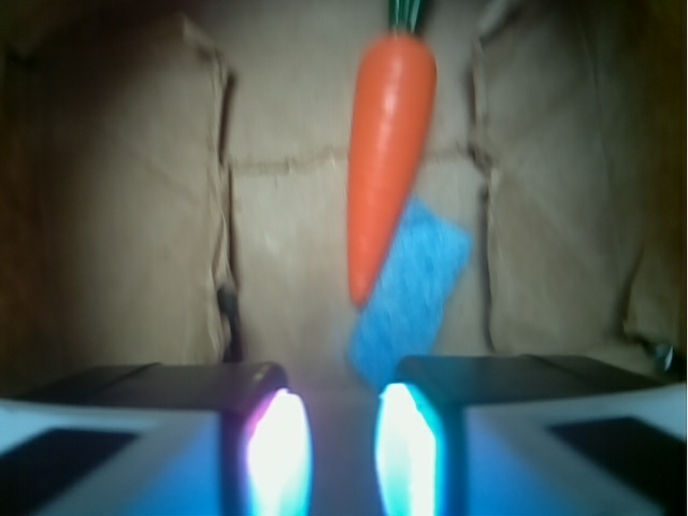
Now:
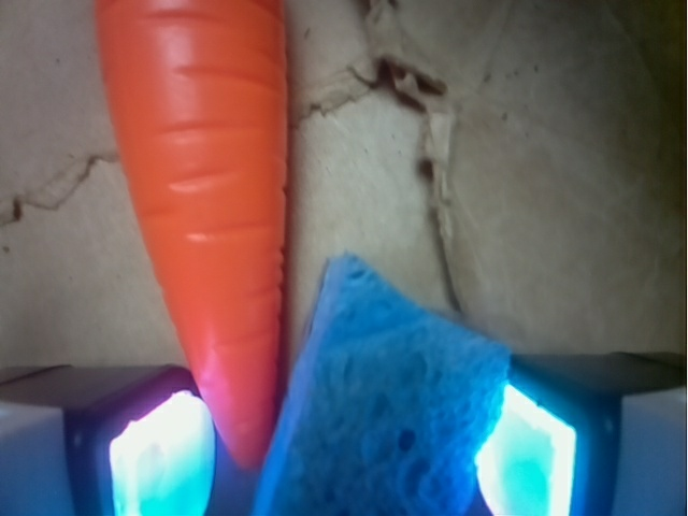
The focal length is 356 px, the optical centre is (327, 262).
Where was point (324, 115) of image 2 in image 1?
[437, 163]
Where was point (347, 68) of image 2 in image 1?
[455, 142]
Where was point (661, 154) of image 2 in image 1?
[602, 220]
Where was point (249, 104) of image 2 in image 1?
[413, 162]
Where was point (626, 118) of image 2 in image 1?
[588, 197]
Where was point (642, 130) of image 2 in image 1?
[595, 205]
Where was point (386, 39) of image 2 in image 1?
[477, 133]
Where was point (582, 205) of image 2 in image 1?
[546, 235]
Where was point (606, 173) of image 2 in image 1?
[566, 222]
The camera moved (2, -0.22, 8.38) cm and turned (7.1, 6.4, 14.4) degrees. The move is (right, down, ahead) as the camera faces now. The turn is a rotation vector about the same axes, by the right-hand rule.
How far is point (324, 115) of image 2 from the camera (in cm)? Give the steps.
Same point in image 1: (437, 163)
Lens distortion: small
Without the rotation = (437, 163) rotated by (-7.1, -6.4, -14.4) degrees = (372, 193)
Disparity in y = 193 - 115 = 78 px
Pixels from centre = 193 - 262 = -69 px
Depth = (focal length × move down - pixels from centre × move ahead) / disparity = (356 × (-0.22) - (-69) × 8.38) / 78 = (-78.32 - (-578.22)) / 78 = 499.9 / 78 = 6.4 cm
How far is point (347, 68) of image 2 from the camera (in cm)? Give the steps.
Same point in image 1: (455, 142)
Lens distortion: small
Without the rotation = (455, 142) rotated by (-7.1, -6.4, -14.4) degrees = (382, 170)
Disparity in y = 170 - 68 = 102 px
Pixels from centre = 170 - 262 = -92 px
Depth = (focal length × move down - pixels from centre × move ahead) / disparity = (356 × (-0.22) - (-92) × 8.38) / 102 = (-78.32 - (-770.96)) / 102 = 692.64 / 102 = 6.8 cm
